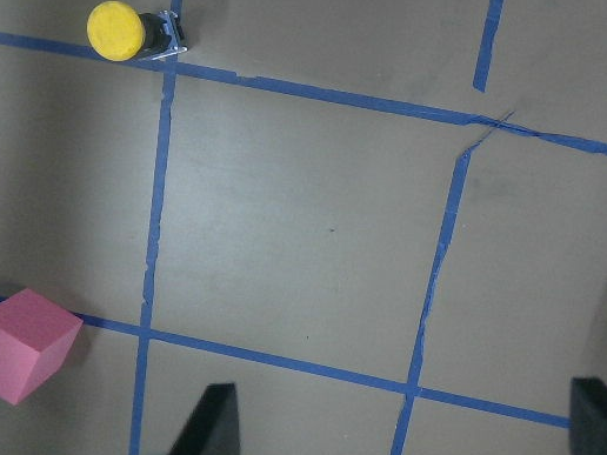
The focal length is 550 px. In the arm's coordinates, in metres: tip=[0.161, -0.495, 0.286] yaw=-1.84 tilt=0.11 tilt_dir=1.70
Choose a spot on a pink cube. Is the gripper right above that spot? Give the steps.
Pink cube: pixel (29, 333)
Where the gripper would land: (412, 216)
Offset right in the picture ≈ -0.315 m
Offset up in the picture ≈ -0.090 m
Picture right, in the arm's axes = (cos(yaw), sin(yaw)) = (cos(-1.84), sin(-1.84)) = (-0.266, -0.964)
Picture up, in the arm's axes = (-sin(yaw), cos(yaw)) = (0.964, -0.266)
Move = offset right · picture right + offset up · picture up = -0.315 · (-0.266, -0.964) + (-0.090) · (0.964, -0.266) = (-0.003, 0.328) m
Target = tip + move = (0.161, -0.495) + (-0.003, 0.328) = (0.158, -0.167) m
Distance to move = √((-0.003)² + 0.328²) = 0.328 m
Lined up (within 0.02 m)? 0.328 ≥ 0.02, so no
